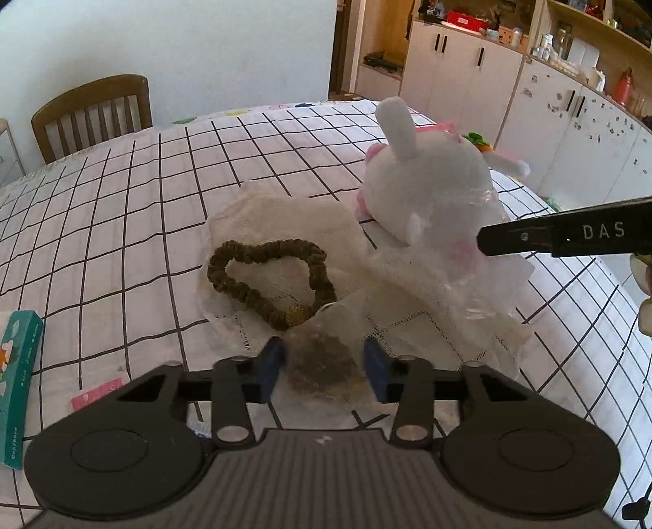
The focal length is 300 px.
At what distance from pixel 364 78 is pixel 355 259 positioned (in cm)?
298.7

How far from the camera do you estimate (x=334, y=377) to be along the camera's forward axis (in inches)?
5.99

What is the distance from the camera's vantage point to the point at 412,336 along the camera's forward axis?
17.5 cm

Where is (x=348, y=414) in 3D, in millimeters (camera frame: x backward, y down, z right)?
(-146, 74, 13)

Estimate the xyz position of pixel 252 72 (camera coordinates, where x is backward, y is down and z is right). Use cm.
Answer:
(-93.2, -73.1, -25.9)

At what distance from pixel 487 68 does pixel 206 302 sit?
2.168 metres

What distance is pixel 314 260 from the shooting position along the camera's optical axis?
0.574ft

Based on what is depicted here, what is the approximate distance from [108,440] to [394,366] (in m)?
0.087

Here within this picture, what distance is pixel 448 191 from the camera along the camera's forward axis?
18.4 centimetres

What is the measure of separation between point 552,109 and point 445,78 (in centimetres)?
85.9

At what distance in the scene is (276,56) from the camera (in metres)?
0.925

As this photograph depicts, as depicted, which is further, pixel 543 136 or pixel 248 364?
pixel 543 136

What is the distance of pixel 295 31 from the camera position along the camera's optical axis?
34.60 inches

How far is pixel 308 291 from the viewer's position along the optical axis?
176 millimetres

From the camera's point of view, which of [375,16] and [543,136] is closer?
[543,136]

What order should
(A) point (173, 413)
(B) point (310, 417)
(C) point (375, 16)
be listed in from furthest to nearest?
(C) point (375, 16) → (B) point (310, 417) → (A) point (173, 413)

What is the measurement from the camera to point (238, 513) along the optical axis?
0.121 feet

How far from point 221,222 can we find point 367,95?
292.8 cm

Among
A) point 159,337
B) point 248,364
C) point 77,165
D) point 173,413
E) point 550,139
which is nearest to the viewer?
point 173,413

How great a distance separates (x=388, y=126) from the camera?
6.98 inches

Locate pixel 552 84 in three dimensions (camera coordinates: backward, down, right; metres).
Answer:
(-1.122, -1.074, 1.321)

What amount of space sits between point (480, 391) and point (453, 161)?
15.6 centimetres

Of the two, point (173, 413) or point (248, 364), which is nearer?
point (173, 413)
